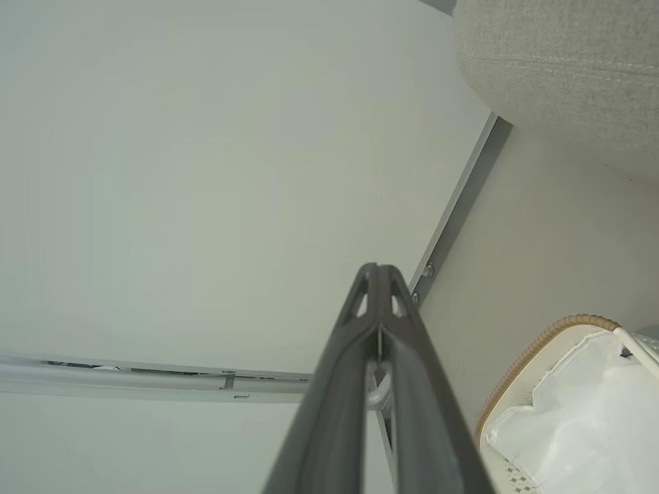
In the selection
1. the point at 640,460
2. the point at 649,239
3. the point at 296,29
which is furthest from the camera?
the point at 296,29

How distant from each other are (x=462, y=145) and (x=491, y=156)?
0.388ft

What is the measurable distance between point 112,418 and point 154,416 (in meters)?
0.084

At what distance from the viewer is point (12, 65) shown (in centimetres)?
57.4

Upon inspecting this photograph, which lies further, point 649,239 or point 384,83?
point 384,83

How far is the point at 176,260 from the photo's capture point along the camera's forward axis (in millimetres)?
797

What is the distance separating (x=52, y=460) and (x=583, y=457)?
886 millimetres

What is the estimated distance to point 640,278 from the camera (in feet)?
1.300

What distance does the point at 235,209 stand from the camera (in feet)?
2.433

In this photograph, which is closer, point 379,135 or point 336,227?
point 379,135

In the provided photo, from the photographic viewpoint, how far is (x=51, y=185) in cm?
68.3

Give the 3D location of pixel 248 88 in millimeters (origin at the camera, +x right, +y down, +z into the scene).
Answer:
(-143, -284, 621)

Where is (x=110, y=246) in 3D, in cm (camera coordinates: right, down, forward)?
(-46.3, -0.1, 76.3)

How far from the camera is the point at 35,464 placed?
0.642 metres

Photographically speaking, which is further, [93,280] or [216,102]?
[93,280]

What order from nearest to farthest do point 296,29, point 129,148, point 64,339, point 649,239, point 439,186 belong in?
1. point 649,239
2. point 296,29
3. point 129,148
4. point 439,186
5. point 64,339

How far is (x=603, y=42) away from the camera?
165 mm

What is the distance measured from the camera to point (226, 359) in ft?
3.200

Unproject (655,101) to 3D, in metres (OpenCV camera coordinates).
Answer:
(0.164, -0.074, 0.148)

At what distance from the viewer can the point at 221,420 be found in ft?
2.604

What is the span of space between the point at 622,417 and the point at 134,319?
96.9 cm

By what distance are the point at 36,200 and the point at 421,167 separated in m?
0.768

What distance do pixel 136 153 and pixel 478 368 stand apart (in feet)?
2.616
